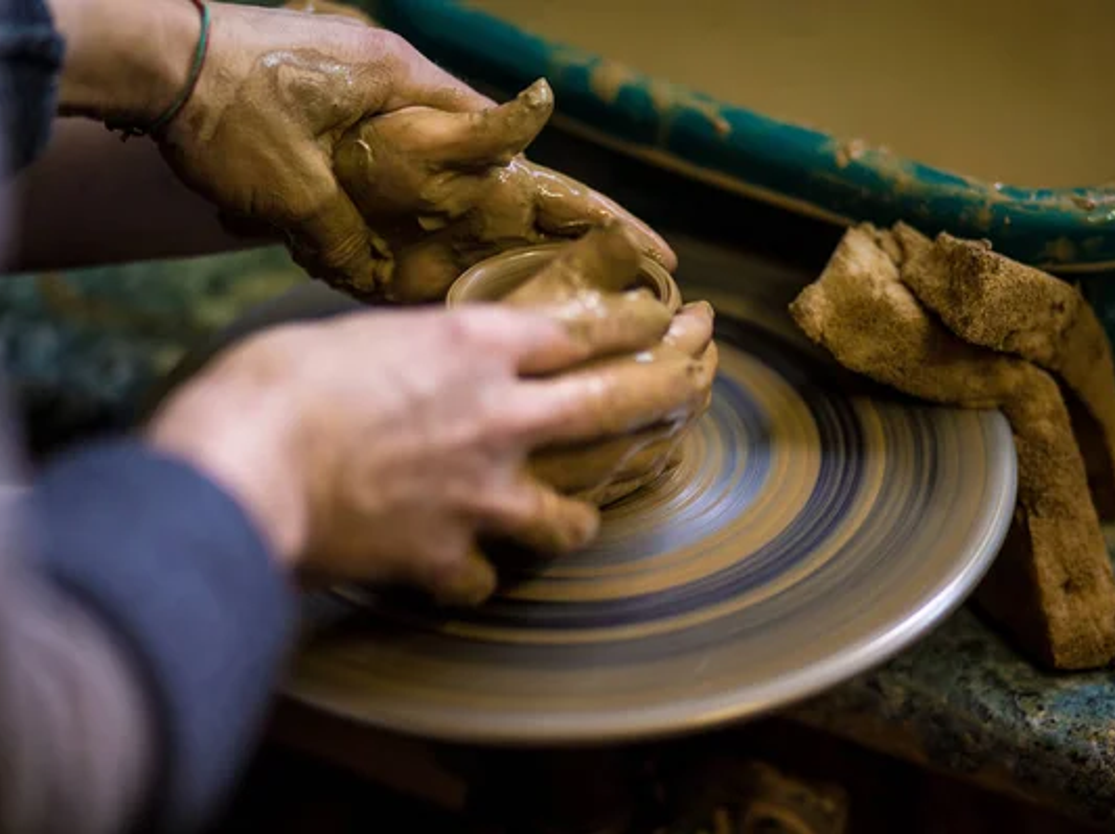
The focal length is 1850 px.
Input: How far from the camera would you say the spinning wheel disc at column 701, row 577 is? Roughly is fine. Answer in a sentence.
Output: Looking through the camera, the spinning wheel disc at column 701, row 577 is about 62 centimetres away.
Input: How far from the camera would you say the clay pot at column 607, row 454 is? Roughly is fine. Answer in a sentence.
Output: Looking through the camera, the clay pot at column 607, row 454 is about 58 centimetres away.
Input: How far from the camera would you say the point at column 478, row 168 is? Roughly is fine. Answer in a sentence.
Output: Looking through the camera, the point at column 478, row 168 is about 69 centimetres away.
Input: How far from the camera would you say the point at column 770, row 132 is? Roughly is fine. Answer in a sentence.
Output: Looking through the camera, the point at column 770, row 132 is about 75 centimetres away.
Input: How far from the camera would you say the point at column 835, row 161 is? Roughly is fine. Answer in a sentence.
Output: Looking through the camera, the point at column 835, row 161 is about 75 centimetres away.
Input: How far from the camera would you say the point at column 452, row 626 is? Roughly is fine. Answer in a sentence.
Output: Looking through the camera, the point at column 452, row 626 is about 60 centimetres away.
